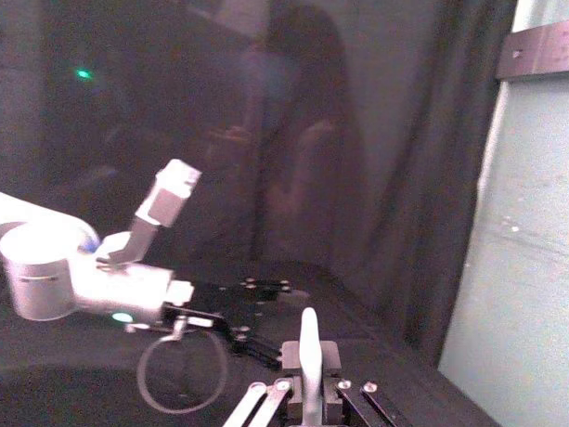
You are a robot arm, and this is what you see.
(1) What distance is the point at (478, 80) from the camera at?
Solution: approx. 773 mm
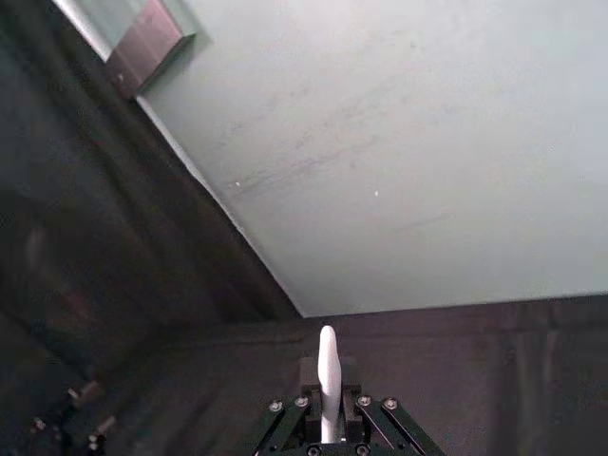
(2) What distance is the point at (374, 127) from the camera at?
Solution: approx. 674 mm
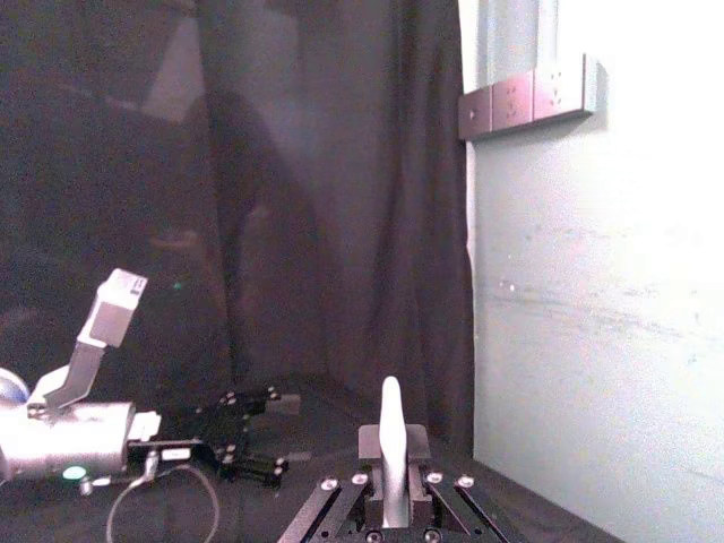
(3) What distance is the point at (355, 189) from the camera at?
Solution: approx. 897 mm
